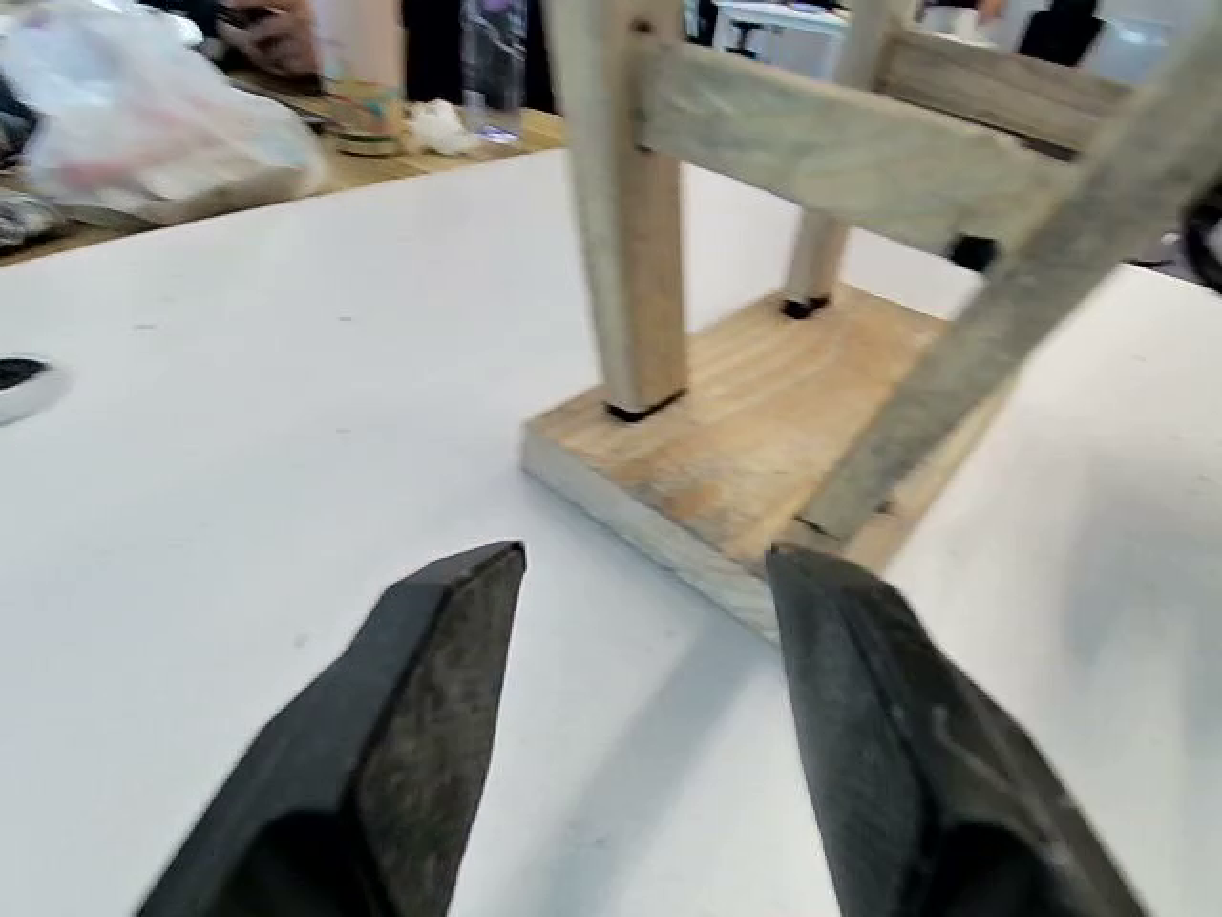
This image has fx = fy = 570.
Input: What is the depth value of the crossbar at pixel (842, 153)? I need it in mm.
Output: about 120 mm
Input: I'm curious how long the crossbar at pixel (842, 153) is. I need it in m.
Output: about 0.092 m
